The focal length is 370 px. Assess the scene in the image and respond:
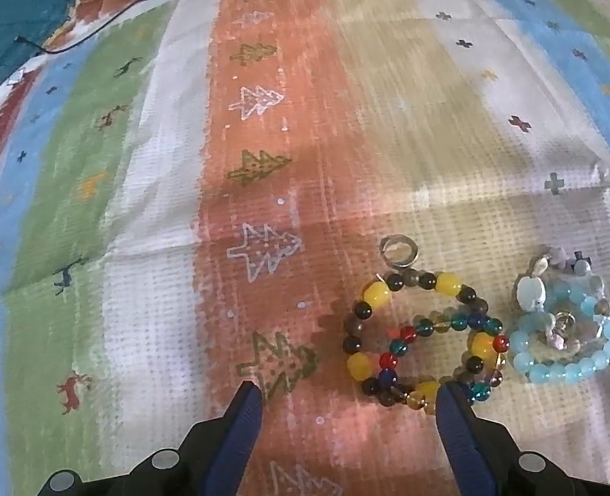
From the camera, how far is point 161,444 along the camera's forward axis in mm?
169

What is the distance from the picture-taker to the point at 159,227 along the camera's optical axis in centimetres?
23.1

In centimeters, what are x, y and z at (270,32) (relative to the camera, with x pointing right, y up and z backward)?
(-3.8, 21.0, -31.9)

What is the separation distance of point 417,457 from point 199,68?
345 millimetres

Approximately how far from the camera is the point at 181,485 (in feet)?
0.224

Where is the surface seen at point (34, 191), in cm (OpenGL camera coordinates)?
(-25.5, 6.2, -28.1)

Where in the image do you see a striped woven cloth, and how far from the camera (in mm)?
(281, 80), 284 mm

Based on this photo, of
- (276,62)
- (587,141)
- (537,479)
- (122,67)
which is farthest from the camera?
(122,67)

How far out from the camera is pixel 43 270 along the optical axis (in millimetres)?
235

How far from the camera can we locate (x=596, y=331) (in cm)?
16.1

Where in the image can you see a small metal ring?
(400, 251)

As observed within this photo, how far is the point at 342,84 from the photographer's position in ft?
0.895

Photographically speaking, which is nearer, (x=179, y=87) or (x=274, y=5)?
(x=179, y=87)

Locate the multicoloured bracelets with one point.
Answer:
(423, 344)

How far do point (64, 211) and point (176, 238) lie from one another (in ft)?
0.406

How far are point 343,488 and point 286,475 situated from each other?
29 millimetres

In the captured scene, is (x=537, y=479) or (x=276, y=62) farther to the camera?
(x=276, y=62)

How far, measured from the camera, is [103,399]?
185mm

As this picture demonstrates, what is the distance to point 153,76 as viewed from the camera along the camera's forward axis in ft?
1.040

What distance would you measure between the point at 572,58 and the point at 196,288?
0.401 meters
